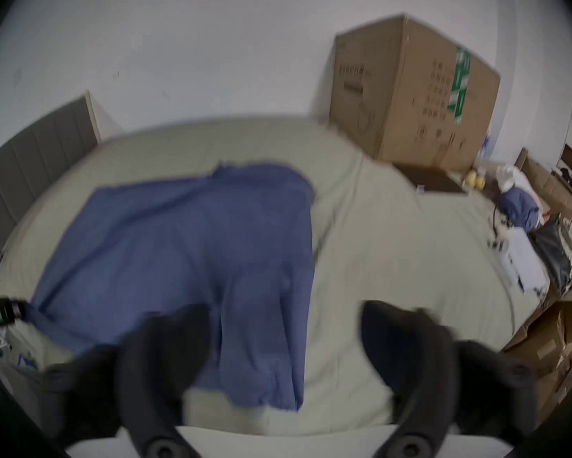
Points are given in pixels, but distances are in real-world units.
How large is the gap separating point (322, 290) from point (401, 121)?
0.545 m

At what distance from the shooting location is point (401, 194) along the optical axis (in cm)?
44.2

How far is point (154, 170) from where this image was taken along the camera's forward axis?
46.6 centimetres

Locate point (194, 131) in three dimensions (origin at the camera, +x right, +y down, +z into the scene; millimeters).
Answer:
(-371, -386, 683)

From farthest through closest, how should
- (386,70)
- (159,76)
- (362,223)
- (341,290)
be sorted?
(159,76) → (386,70) → (362,223) → (341,290)

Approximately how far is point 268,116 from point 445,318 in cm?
97.8

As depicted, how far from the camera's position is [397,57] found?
34.8 cm

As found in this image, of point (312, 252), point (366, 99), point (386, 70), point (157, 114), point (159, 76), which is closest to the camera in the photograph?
point (312, 252)

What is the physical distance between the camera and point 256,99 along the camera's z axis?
907 mm

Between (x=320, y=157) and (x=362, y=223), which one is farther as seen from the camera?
(x=320, y=157)

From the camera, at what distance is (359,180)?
470 mm

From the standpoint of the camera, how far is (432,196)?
0.450 metres

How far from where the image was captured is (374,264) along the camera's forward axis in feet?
0.976

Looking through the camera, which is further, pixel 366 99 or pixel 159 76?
pixel 159 76

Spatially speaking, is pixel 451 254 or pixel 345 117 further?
pixel 345 117

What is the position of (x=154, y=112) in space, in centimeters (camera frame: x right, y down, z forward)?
(-76.9, -65.9, 85.0)

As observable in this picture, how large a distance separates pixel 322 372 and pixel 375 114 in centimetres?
68.3

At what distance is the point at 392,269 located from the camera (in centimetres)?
29.3

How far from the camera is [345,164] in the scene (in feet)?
1.721

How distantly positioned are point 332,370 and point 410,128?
654 millimetres

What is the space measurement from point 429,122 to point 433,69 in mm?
176

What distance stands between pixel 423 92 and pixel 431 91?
32mm

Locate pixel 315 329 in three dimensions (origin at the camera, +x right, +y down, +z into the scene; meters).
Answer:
(0.037, 0.127, 0.230)
